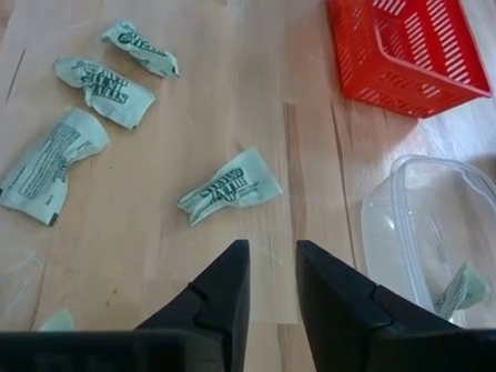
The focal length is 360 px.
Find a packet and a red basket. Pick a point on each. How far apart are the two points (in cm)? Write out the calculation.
Packet: at (242, 187), depth ≈ 21.1 cm
Red basket: at (410, 66), depth ≈ 25.0 cm
Difference in the image plane ≈ 14.4 cm
Depth difference = 25.0 − 21.1 = 3.9 cm
Distance = √(difference in the image plane² + depth difference²) = √(14.4² + 3.9²) = 14.9 cm
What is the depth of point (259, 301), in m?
0.198
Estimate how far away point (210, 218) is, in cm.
20.7
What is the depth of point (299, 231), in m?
0.227
